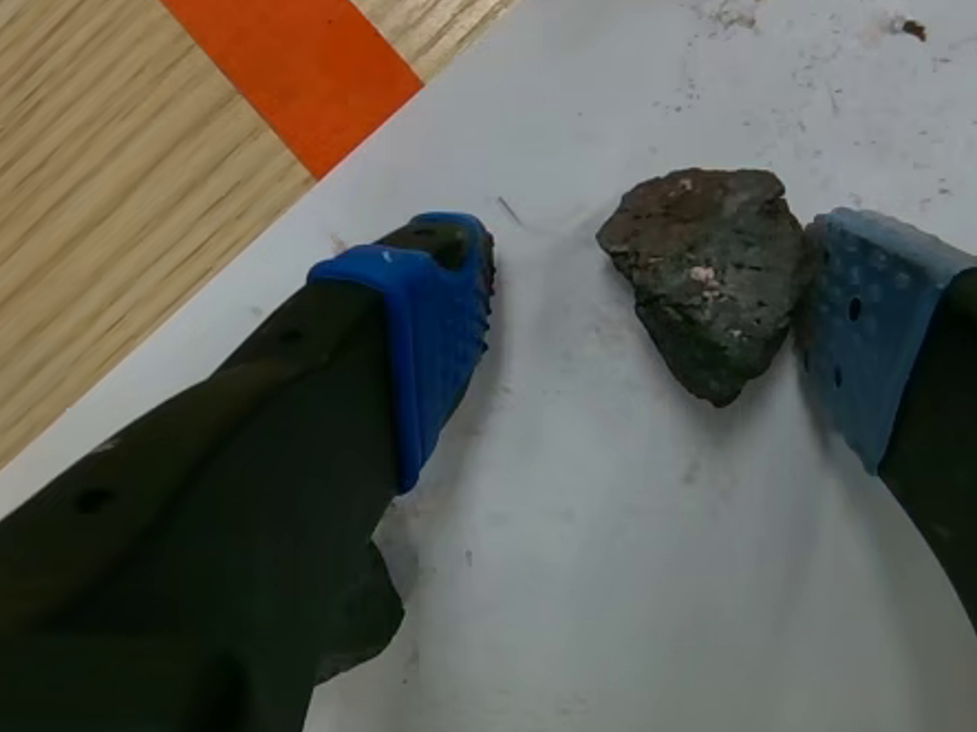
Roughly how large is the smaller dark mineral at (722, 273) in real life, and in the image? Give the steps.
True size ≈ 2.7 cm
Edges: (670, 175), (769, 362)
Apparent size = √((769 - 670)² + (362 - 175)²) = 212 px
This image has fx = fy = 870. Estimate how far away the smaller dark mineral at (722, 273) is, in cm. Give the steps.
Distance = focal length · true size / apparent size = 870 · 2.7 / 212 = 11.1 cm
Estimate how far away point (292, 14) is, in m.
0.120
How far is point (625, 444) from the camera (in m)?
0.116
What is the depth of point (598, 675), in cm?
11.6
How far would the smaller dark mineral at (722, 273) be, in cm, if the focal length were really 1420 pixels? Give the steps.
Distance = focal length · true size / apparent size = 1420 · 2.7 / 212 = 18.1 cm
